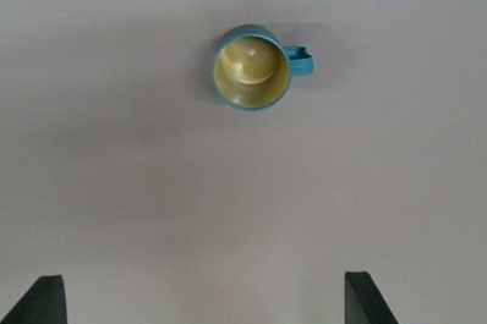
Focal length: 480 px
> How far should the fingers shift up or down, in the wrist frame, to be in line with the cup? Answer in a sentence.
Move 62 mm up.
